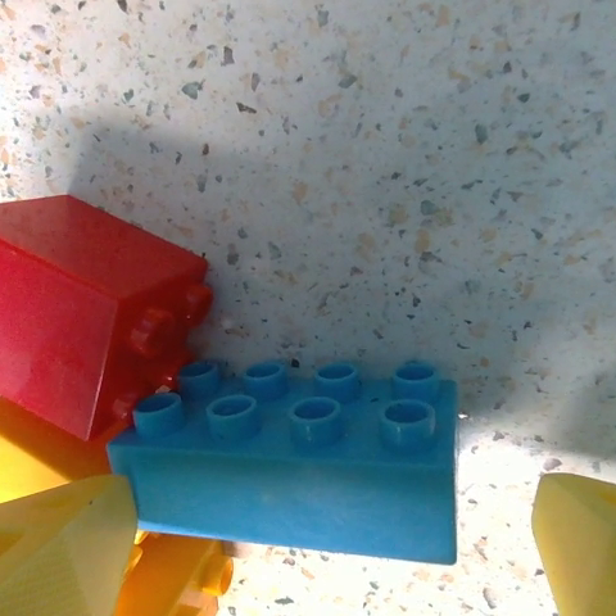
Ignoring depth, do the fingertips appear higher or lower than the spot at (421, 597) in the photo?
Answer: higher
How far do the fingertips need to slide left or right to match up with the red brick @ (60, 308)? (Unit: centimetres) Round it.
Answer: 5 centimetres left
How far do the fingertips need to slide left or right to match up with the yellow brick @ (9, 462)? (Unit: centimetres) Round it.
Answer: 7 centimetres left
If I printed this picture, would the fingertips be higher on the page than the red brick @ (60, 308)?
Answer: nope
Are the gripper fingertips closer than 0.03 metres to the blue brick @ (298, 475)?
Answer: yep
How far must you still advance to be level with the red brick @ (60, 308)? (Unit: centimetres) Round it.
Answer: roughly 1 centimetre
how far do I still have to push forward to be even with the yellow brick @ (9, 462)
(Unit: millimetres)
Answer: roughly 9 millimetres
